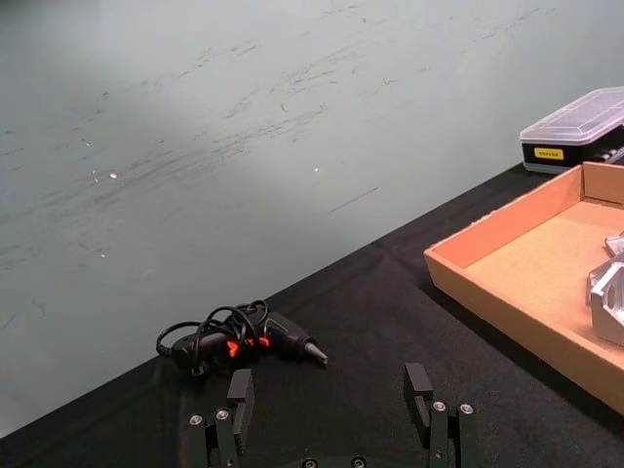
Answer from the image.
[request] which is nearer, the spot at (177, 213) or the spot at (241, 422)
Return JSON.
[reply] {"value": "spot at (241, 422)"}
[request] What's the camera's distance to the spot at (543, 389)? Report lengths in cm. Return JSON.
[reply] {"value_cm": 23.9}
[request] the spot at (496, 24) or the spot at (152, 111) nearer to camera
Return JSON.
[reply] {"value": "spot at (152, 111)"}
[request] How far from the camera would you say the spot at (527, 84) is? Report lengths in cm. Return JSON.
[reply] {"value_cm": 80.8}
[request] What's the distance between the spot at (241, 422) and the spot at (177, 213)? Report lengths in cm. Return JSON.
[reply] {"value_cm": 57.9}
[request] What's the camera depth reading for the spot at (590, 303)? Report lengths in cm. Return JSON.
[reply] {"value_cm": 25.4}
[request] how far away is the spot at (590, 303) from the spot at (496, 24)
Report lengths in cm. Return JSON.
[reply] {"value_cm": 68.8}
